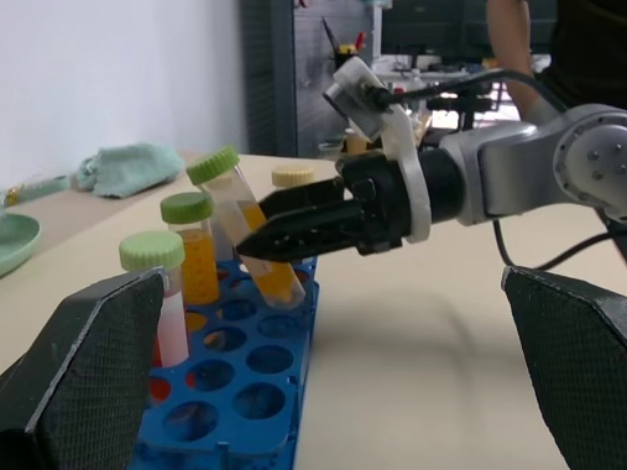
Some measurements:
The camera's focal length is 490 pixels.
Question: Which is further into the scene, pixel (380, 203) or pixel (19, 286)?
[A] pixel (380, 203)
[B] pixel (19, 286)
Answer: B

Question: How far from the camera would you say pixel (273, 255) is?
[A] 50 cm
[B] 31 cm
Answer: B

Question: Please determine whether pixel (145, 376) is closer to the camera than pixel (369, 99).
[A] No
[B] Yes
Answer: B

Question: Depth-wise, pixel (129, 395) or pixel (406, 177): which comes first?
[A] pixel (406, 177)
[B] pixel (129, 395)
Answer: B

Question: Give an estimate of the distance between pixel (19, 286) and pixel (273, 255).
[A] 18 cm
[B] 31 cm
Answer: B

Question: What is the true 3D distance from pixel (145, 376) to pixel (406, 177)?
[A] 38 cm
[B] 23 cm
Answer: B

